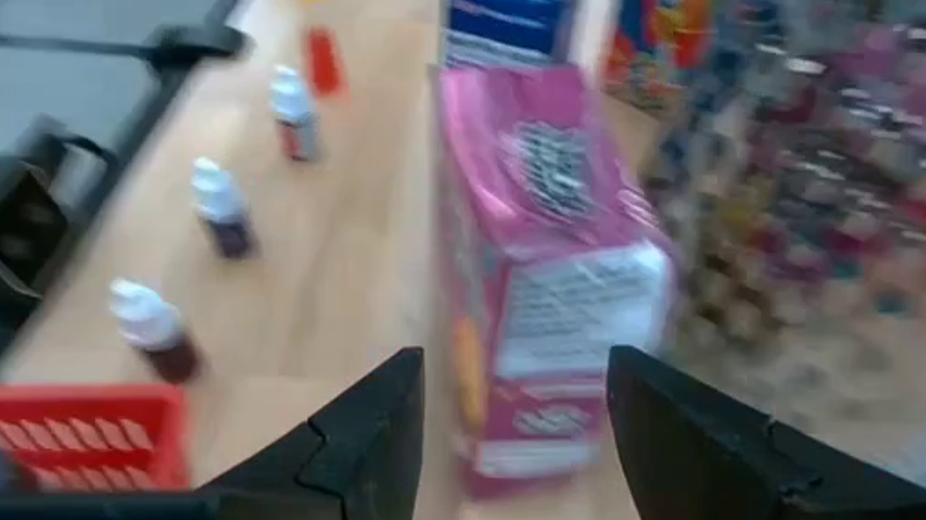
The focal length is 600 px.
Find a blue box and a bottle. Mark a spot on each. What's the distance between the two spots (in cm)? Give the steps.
Blue box: at (509, 26), depth: about 19.8 cm
Bottle: at (154, 332), depth: about 20.7 cm
Gap across the image: about 16.1 cm
Depth gap = 20.7 - 19.8 = 0.9 cm
Straight-line distance = sqrt(gap across the image^2 + depth gap^2) = sqrt(16.1^2 + 0.9^2) = 16.1 cm
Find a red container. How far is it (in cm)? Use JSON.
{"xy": [94, 436], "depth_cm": 17.1}
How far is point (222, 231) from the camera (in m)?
0.26
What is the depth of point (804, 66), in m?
0.15
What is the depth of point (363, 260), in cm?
27.2
